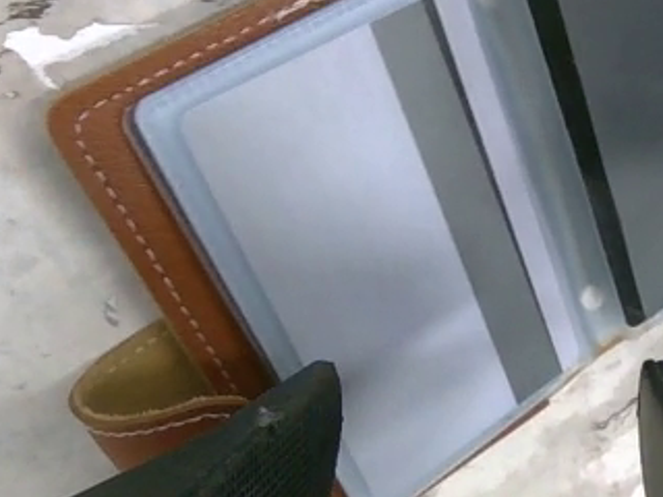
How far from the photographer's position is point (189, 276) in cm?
15.7

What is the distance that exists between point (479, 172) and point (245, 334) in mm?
52

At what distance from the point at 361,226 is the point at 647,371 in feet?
0.189

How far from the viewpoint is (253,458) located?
0.339 feet

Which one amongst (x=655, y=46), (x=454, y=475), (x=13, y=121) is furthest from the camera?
(x=454, y=475)

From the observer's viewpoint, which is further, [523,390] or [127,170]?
[523,390]

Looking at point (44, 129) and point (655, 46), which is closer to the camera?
point (44, 129)

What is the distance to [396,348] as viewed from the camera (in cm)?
17.3

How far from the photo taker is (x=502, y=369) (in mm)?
184

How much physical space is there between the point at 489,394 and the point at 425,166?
0.052 metres

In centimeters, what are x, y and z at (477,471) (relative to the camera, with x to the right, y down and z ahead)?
(3.3, 5.1, 20.2)

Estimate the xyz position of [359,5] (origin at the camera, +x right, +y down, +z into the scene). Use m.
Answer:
(0.005, -0.041, 0.154)

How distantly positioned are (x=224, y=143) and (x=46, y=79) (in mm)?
27

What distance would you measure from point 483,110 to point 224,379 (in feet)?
0.219

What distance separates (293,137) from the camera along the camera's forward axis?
0.155m

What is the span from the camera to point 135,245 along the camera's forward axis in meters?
0.153

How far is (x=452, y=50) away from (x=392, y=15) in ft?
0.042

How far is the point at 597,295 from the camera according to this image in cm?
18.7

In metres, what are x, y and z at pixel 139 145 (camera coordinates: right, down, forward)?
(-0.028, -0.016, 0.149)

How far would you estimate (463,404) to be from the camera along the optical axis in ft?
0.601

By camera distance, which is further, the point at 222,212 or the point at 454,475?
the point at 454,475

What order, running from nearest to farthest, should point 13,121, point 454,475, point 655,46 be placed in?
1. point 13,121
2. point 655,46
3. point 454,475

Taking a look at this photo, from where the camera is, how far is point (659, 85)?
178 millimetres
